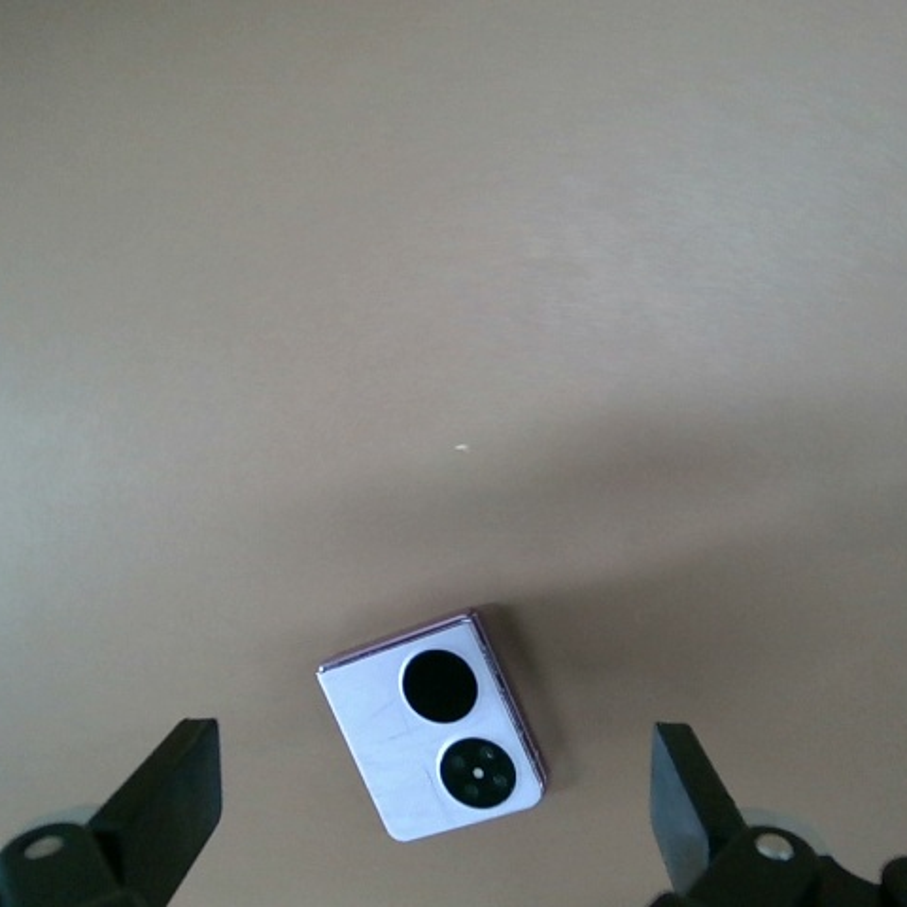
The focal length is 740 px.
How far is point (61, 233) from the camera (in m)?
0.319
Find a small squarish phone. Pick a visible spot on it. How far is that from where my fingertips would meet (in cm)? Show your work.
Where the fingertips would meet: pixel (438, 738), depth ≈ 16.4 cm
Small squarish phone: pixel (433, 726), depth ≈ 30.2 cm
Ahead = object depth - fingertip depth = 30.2 - 16.4 = 13.8 cm
Right of the fingertips ≈ -1.1 cm
Down from the fingertips ≈ 4.7 cm
Distance = √(ahead² + right² + down²) = √(13.8² + (-1.1)² + 4.7²) = 14.6 cm
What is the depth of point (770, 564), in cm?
28.0
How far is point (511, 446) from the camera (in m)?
0.294
